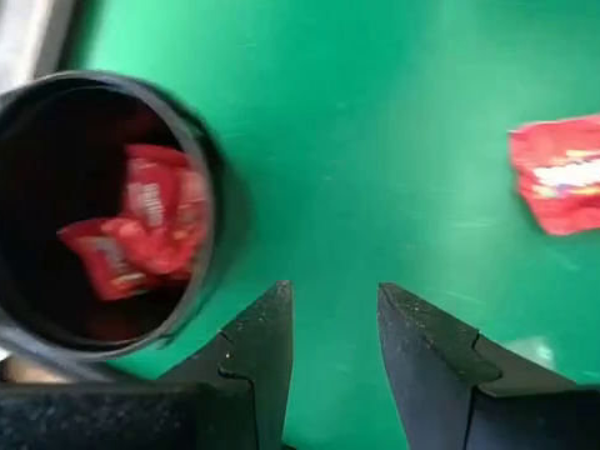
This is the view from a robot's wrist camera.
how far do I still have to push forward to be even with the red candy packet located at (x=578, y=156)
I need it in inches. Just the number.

6.2

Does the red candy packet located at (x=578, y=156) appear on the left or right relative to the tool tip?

right

